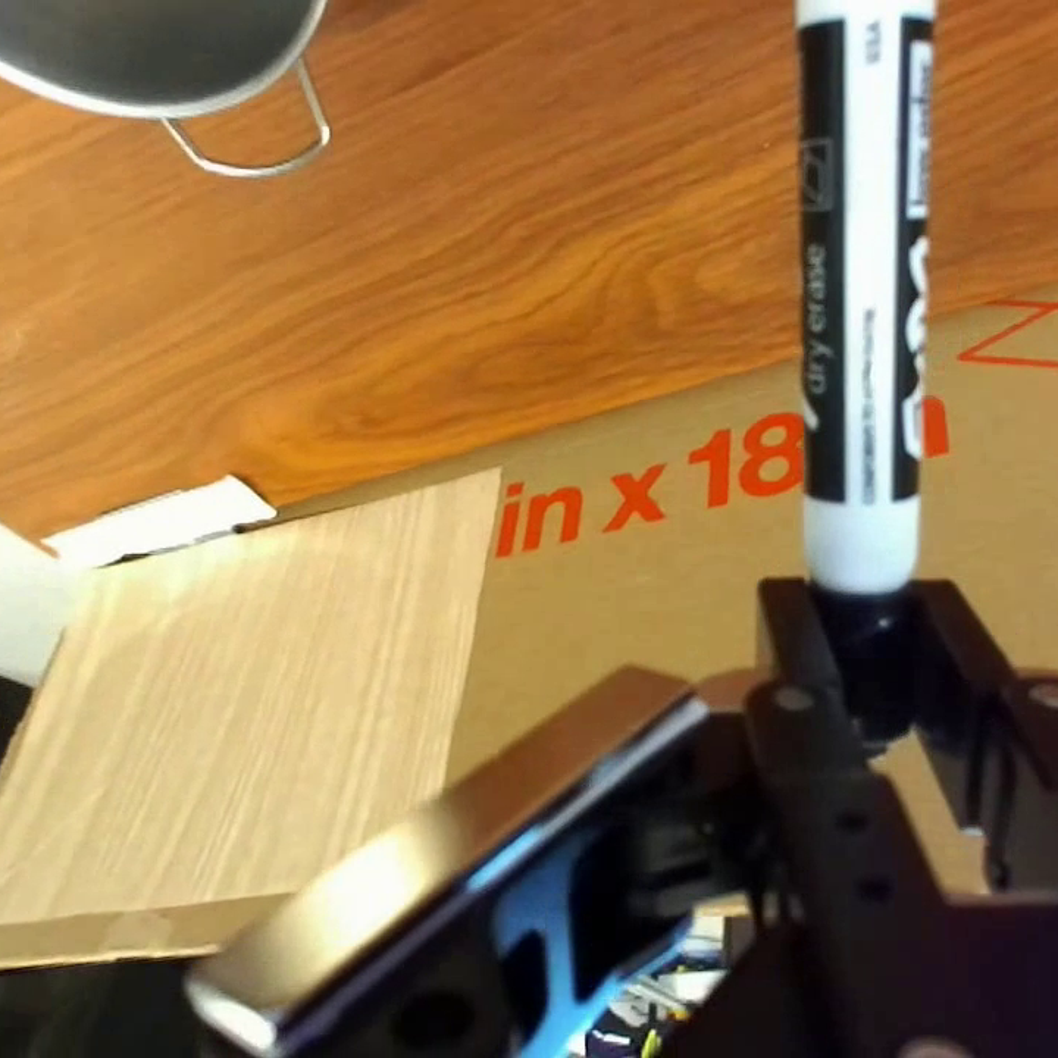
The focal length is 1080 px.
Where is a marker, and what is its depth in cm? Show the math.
Location: (858, 237)
Edges: (803, 297), (925, 297)
Size in the image = 925 - 803 = 122 px
True size ~ 1.6 cm
Depth = focal length * true size / size in the image = 1080 * 1.6 / 122 = 14.2 cm
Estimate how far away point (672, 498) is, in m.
0.337
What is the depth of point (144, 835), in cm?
37.1
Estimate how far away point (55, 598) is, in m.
2.056
